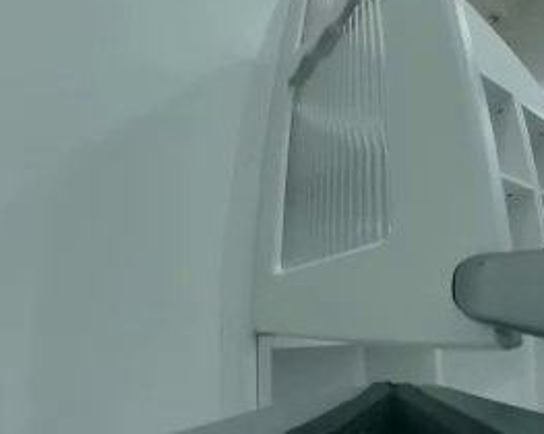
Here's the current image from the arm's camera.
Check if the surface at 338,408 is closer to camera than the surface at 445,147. yes
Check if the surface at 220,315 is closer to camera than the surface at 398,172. no
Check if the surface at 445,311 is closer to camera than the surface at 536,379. yes
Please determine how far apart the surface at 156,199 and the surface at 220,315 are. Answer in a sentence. Measured point to point, the surface at 156,199 and the surface at 220,315 are 9.6 inches apart.
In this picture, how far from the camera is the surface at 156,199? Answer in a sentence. From the look of it, the surface at 156,199 is 24.3 inches from the camera.
